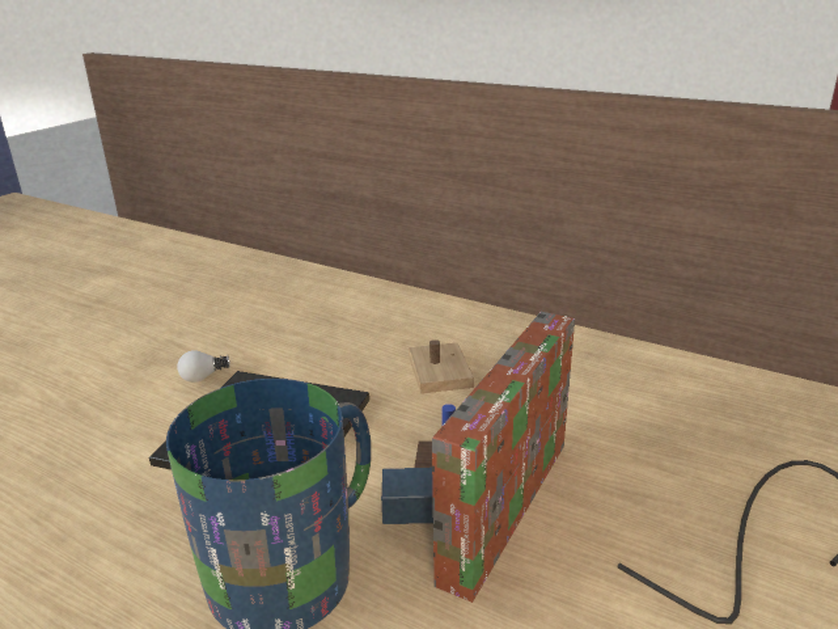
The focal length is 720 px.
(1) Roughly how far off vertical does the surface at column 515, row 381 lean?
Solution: approx. 89°
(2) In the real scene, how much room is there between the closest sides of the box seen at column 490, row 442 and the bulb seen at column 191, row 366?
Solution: approx. 280 mm
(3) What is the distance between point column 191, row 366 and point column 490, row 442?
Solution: approx. 346 mm
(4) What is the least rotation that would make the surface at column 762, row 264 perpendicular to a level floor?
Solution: approx. 0°
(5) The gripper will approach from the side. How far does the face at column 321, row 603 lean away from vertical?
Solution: approx. 4°
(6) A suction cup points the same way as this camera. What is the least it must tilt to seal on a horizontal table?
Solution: approx. 63°
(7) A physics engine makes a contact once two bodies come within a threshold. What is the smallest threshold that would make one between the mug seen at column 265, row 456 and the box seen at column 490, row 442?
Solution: approx. 50 mm
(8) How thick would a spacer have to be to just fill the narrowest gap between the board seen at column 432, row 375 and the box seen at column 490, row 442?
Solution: approx. 87 mm
